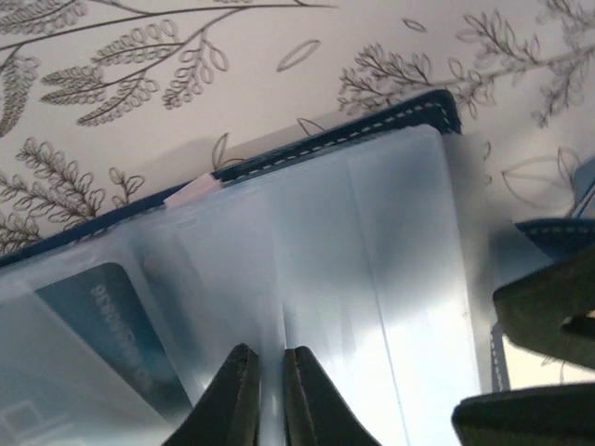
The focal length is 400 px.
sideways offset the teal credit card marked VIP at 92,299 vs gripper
1.7 inches to the left
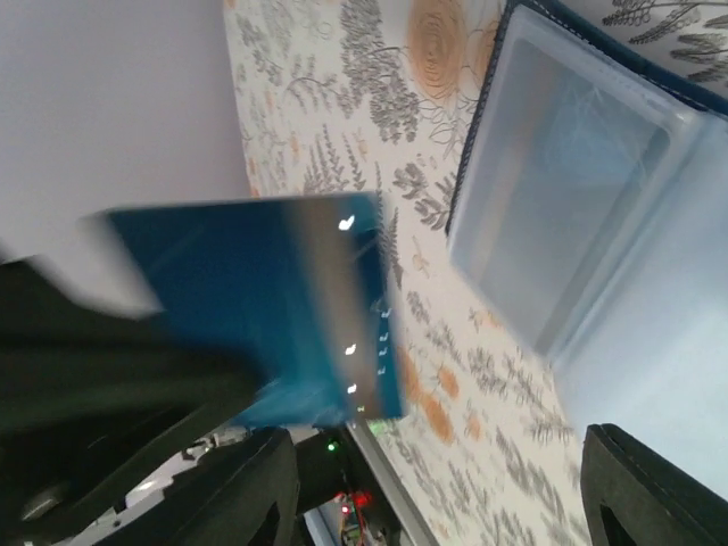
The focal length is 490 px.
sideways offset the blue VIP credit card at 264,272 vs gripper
1.5 inches to the left
